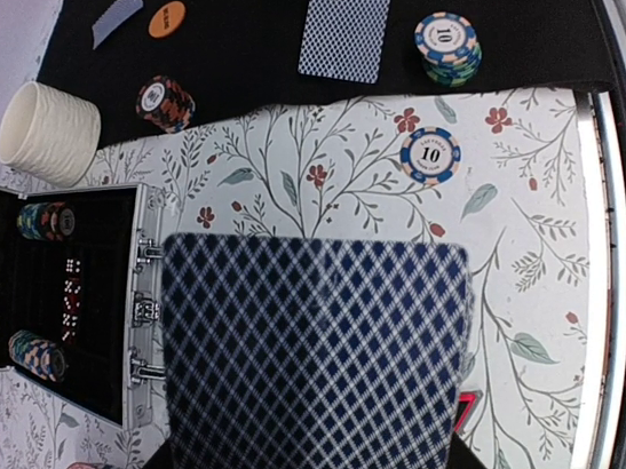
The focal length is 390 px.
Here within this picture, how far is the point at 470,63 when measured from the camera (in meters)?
0.224

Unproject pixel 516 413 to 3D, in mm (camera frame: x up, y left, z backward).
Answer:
(-112, -126, -202)

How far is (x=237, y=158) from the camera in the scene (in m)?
0.297

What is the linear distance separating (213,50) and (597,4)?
13.25 inches

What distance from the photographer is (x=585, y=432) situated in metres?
0.192

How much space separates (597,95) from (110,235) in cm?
41.8

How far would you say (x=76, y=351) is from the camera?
31.9 cm

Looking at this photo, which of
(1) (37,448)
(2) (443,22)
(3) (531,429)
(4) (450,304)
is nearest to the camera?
(4) (450,304)

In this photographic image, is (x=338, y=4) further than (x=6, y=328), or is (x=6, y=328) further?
(x=6, y=328)

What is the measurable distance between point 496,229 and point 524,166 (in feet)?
0.151

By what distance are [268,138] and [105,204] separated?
162 millimetres

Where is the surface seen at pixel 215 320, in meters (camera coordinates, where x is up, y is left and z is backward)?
(-0.014, 0.016, -0.061)

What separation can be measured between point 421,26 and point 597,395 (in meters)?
0.275

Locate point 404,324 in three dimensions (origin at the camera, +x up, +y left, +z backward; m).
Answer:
(-0.014, -0.015, -0.061)

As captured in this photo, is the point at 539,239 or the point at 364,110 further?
the point at 364,110

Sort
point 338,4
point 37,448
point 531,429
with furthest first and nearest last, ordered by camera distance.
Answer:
point 37,448 > point 338,4 > point 531,429

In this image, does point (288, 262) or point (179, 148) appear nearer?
point (288, 262)

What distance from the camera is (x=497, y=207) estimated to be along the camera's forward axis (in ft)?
0.741

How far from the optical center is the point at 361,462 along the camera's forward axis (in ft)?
0.202

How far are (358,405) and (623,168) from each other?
27.1 centimetres

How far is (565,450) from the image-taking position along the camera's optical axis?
0.186 metres

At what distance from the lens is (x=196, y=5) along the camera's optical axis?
0.346 meters

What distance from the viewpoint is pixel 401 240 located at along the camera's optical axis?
0.802 feet
